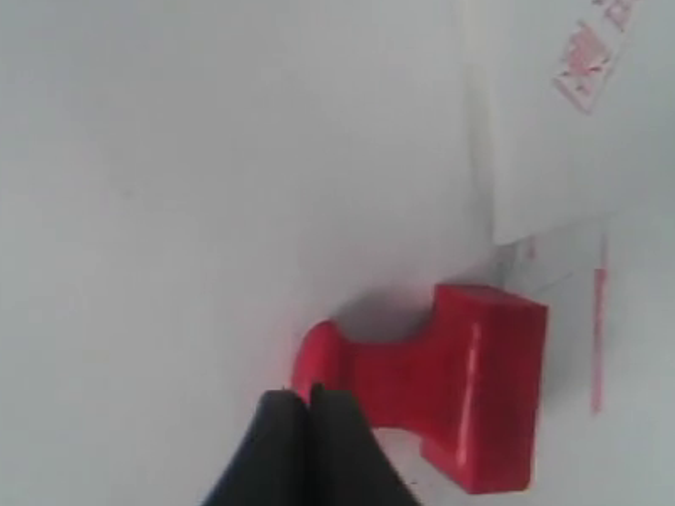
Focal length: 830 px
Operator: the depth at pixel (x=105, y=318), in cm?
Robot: 15.6 centimetres.
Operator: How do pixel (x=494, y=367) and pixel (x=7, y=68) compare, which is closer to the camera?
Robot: Pixel (x=7, y=68).
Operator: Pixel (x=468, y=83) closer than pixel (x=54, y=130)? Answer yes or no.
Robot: No.
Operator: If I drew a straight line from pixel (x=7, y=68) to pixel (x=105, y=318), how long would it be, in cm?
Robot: 4.9 centimetres.
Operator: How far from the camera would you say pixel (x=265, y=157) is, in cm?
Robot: 16.8 centimetres.
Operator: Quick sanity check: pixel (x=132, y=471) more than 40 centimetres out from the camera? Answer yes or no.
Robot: No.
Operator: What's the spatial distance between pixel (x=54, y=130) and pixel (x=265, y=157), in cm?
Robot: 4.2 centimetres.
